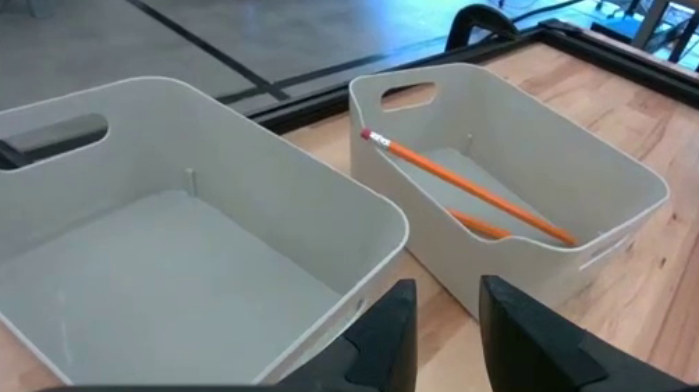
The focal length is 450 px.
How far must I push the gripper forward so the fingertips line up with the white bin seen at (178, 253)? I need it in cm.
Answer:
15 cm
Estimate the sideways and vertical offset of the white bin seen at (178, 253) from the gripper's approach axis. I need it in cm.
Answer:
15 cm left, 6 cm down
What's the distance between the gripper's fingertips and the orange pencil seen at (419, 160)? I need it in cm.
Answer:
20 cm
